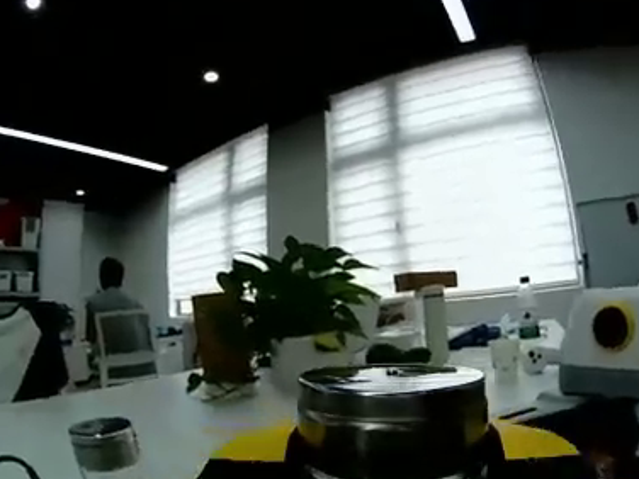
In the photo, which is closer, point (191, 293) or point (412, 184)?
point (412, 184)

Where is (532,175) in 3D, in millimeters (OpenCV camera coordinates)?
(1319, -433, 1945)

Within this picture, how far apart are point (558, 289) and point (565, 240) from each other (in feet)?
1.035

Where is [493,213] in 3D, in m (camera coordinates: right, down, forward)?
(1.094, -0.183, 2.076)

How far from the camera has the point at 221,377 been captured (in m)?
0.920

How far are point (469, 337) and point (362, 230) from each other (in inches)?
63.13

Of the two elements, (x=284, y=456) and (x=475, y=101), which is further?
(x=475, y=101)

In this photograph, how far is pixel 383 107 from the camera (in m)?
2.641

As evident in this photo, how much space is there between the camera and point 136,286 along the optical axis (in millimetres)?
4483

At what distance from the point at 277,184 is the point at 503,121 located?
6.259 feet

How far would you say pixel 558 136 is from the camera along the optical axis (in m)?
1.792

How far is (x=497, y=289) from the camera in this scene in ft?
6.518

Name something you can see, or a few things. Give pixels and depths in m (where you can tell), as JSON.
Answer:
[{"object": "potted plant", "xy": [282, 309], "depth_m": 0.812}, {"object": "small lidded shaker", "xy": [106, 452]}]

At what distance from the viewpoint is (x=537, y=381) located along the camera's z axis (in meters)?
0.558

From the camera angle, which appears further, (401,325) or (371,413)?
(401,325)

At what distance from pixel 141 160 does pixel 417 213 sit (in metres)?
2.956

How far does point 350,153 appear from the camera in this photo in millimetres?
2758

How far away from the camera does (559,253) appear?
1.803m
